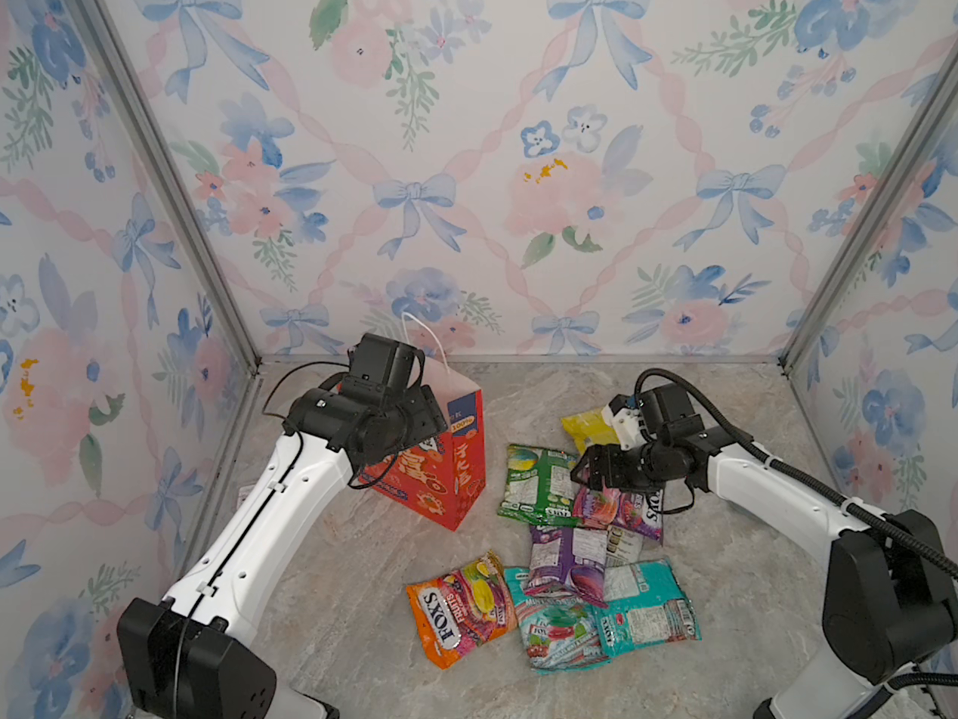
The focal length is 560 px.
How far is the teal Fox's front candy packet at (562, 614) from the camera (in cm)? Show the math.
Real size ≈ 13.2 cm
Edges: (520, 621), (603, 608)
Size in pixels = √((603 − 520)² + (621 − 608)²) = 84 px
Distance from the camera = focal length × real size / size in pixels = 560 × 13.2 / 84 = 88.0 cm
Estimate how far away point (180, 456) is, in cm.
99.1
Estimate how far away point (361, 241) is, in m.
1.05
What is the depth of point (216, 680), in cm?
39.6
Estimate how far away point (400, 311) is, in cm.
117.5
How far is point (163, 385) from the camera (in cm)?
95.6
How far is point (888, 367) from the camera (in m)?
0.98
